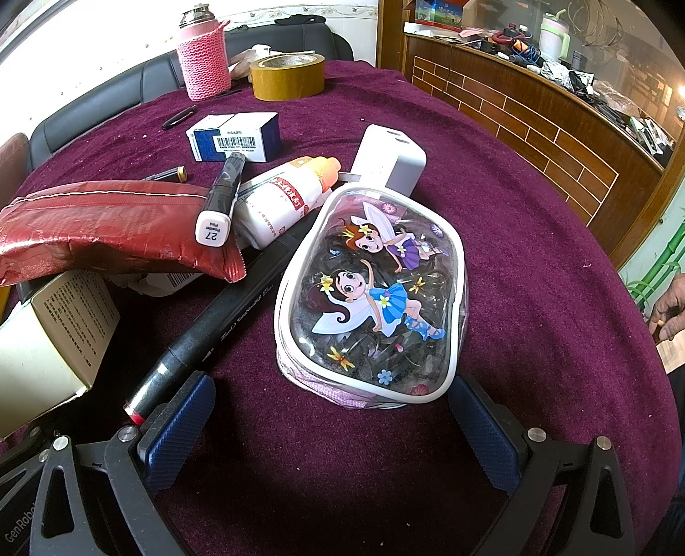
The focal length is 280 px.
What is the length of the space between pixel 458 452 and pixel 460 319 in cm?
5.7

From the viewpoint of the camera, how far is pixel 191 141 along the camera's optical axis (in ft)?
0.662

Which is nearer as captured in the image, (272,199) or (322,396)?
(322,396)

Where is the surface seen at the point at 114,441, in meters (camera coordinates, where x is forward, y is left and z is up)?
(0.051, 0.067, -0.048)

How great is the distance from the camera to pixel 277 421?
99 millimetres

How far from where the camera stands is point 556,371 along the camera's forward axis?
4.33 inches

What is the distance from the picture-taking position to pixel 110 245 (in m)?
0.079

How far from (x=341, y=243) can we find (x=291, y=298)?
0.105ft

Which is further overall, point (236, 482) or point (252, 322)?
point (252, 322)

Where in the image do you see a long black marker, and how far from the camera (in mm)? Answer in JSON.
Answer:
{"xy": [227, 316], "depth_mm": 113}

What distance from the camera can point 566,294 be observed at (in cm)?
14.0

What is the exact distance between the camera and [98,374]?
0.332 ft

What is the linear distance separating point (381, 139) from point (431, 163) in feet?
0.295

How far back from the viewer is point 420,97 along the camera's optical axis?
0.321m

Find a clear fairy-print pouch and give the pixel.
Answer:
(373, 293)

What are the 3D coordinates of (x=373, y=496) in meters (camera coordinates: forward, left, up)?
(0.082, -0.013, -0.082)

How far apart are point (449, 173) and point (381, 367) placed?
0.183m

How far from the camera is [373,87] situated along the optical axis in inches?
13.27

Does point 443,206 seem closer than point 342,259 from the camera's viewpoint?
No
